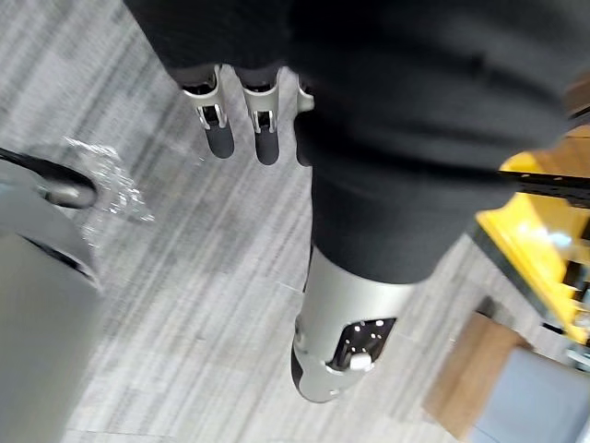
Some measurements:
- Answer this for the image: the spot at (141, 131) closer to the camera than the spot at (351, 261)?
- No
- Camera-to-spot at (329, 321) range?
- Around 5.8 inches
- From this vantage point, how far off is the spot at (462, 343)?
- Around 45.4 inches
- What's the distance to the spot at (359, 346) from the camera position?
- Around 6.0 inches
